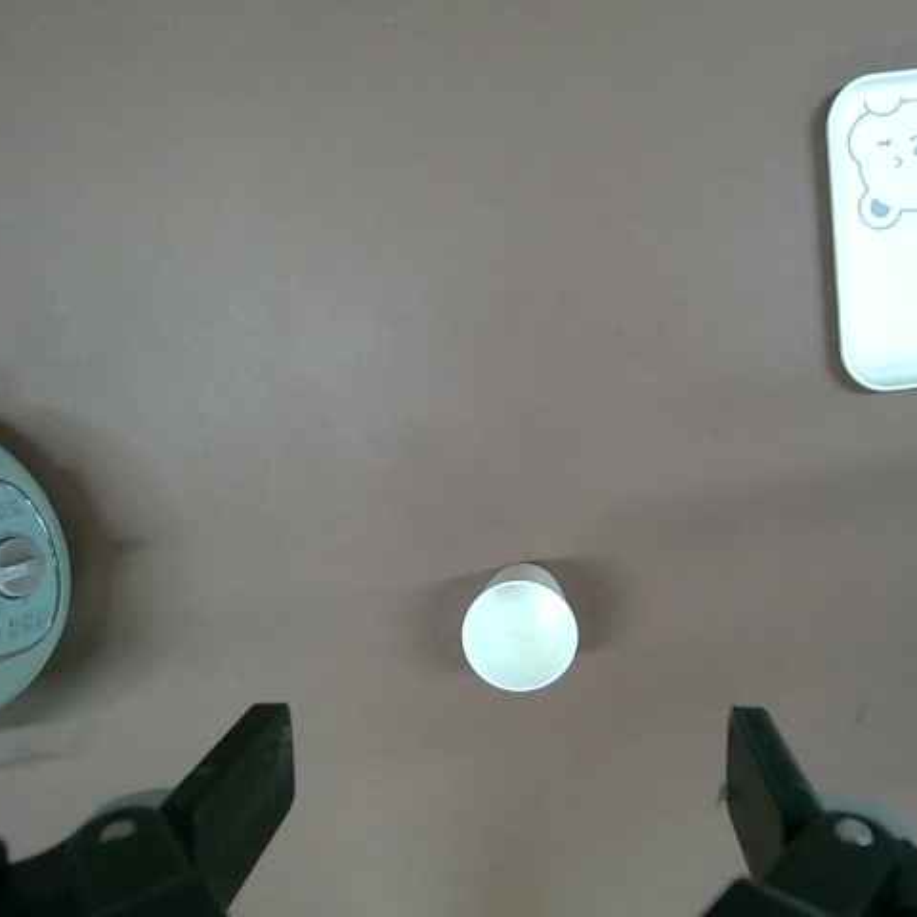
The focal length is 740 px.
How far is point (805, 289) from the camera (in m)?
0.542
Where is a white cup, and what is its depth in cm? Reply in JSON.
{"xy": [539, 650], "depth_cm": 49.1}
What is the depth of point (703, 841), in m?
0.605
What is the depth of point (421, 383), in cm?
55.2
